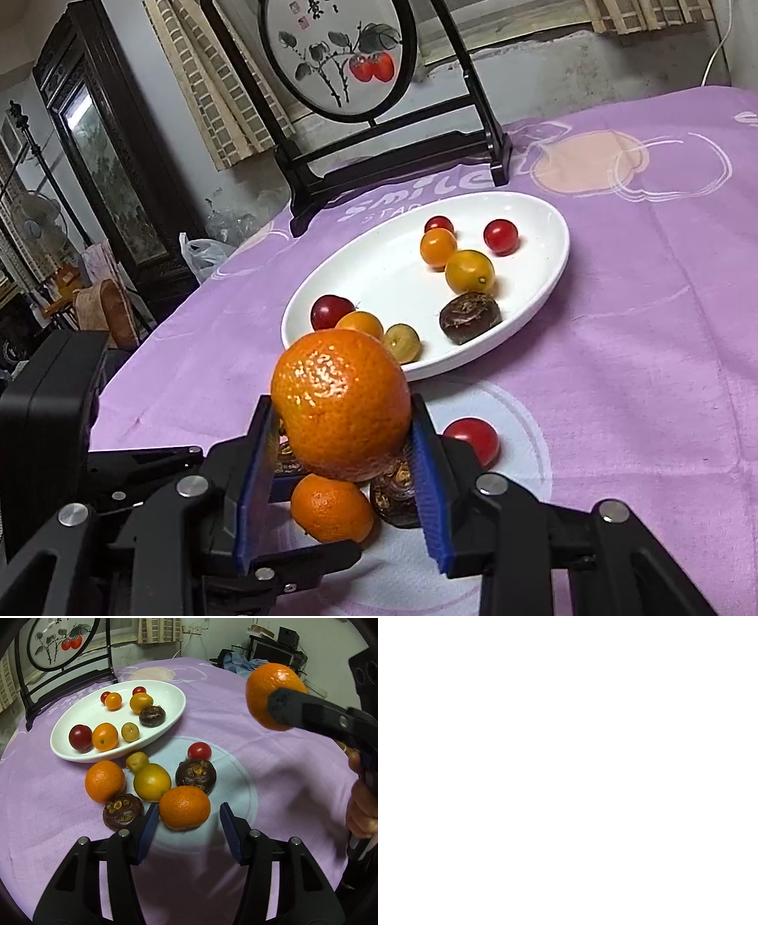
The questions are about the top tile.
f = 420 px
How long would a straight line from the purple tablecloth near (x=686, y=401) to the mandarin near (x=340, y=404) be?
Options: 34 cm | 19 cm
19 cm
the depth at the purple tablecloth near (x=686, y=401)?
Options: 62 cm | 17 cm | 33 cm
17 cm
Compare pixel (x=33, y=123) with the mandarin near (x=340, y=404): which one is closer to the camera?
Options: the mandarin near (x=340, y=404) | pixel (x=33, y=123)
the mandarin near (x=340, y=404)
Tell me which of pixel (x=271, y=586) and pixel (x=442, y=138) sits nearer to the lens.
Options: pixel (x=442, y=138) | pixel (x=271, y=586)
pixel (x=271, y=586)
